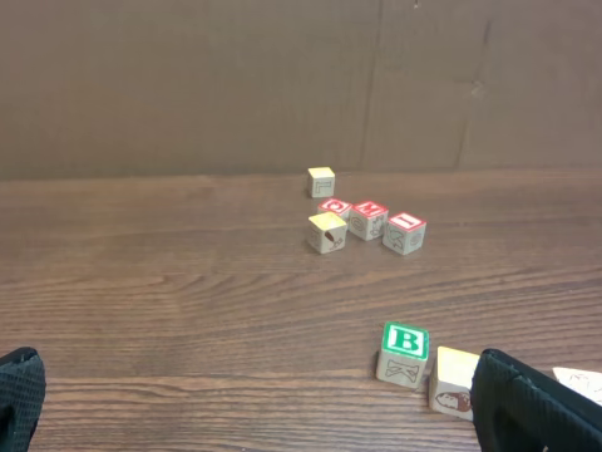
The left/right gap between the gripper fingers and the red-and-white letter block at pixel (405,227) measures 15 cm to the right.
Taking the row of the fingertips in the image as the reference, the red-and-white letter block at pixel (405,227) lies above it.
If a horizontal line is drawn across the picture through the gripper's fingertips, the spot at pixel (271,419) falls below it.
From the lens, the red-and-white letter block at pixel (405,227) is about 41 cm away.
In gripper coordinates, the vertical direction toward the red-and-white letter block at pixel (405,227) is down.
